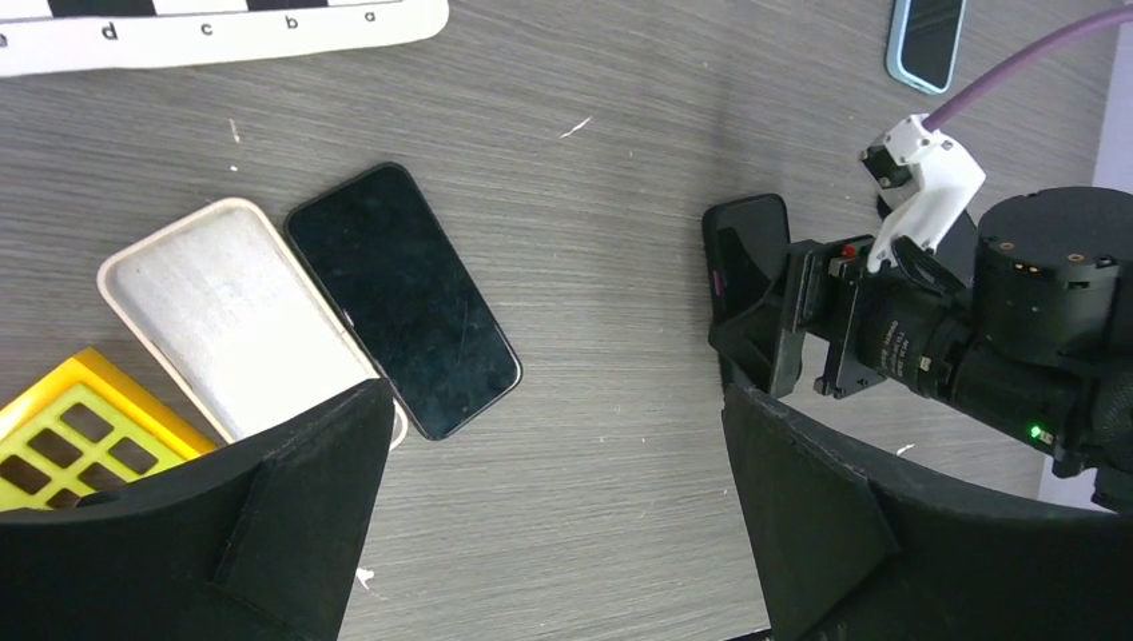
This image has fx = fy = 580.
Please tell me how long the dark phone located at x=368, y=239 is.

14.6 centimetres

